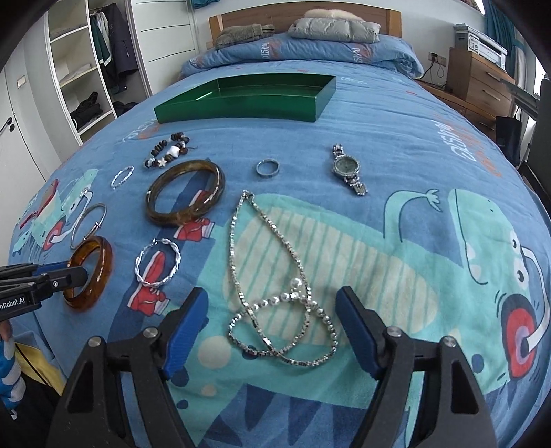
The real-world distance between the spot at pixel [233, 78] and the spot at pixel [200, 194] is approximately 42 cm.
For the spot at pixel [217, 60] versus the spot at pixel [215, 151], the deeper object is the spot at pixel [217, 60].
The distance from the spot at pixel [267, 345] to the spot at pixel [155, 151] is 26 cm.
